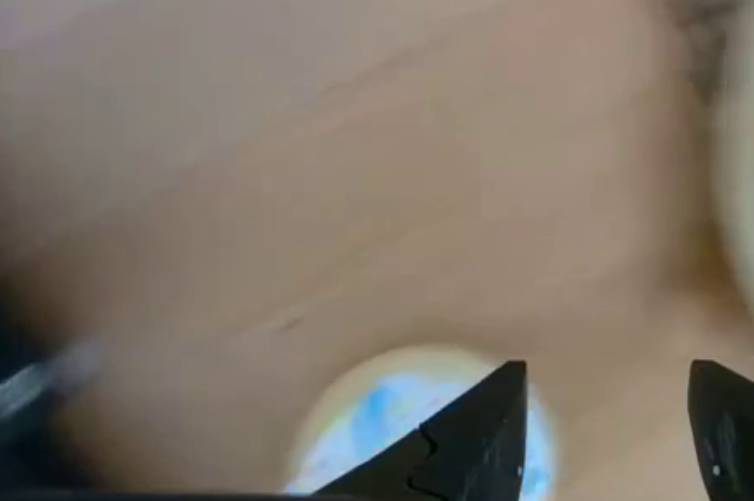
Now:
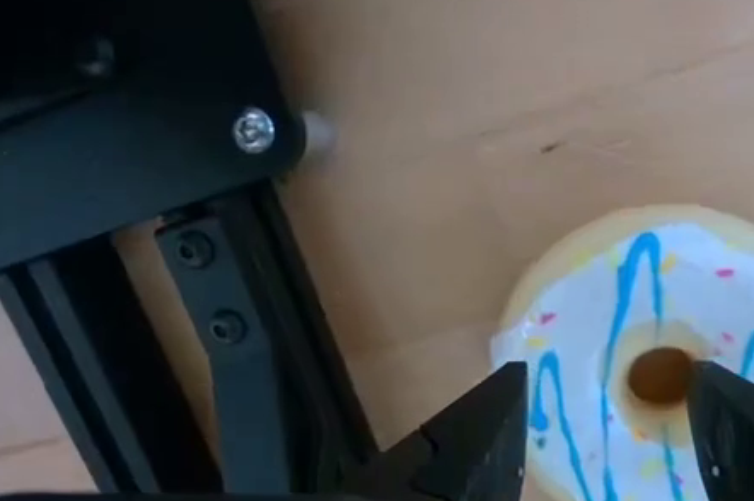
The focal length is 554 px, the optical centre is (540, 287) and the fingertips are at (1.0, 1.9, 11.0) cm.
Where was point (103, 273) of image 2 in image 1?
out of view
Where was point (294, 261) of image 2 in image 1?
[82, 466]
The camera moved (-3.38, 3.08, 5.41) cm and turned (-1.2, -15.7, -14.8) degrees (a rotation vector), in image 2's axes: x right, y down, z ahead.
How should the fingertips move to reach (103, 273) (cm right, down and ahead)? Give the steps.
In image 1: out of view, so can't triangulate
Depth by eye: about 15.0 cm
Right of the camera: about -12.0 cm
Down from the camera: about -0.4 cm
Offset = (right, down, depth) - fingertips = (-12.0, -0.4, 15.0) - (1.0, 1.9, 11.0) = (-13.0, -2.3, 4.0) cm
Between the fingers? no
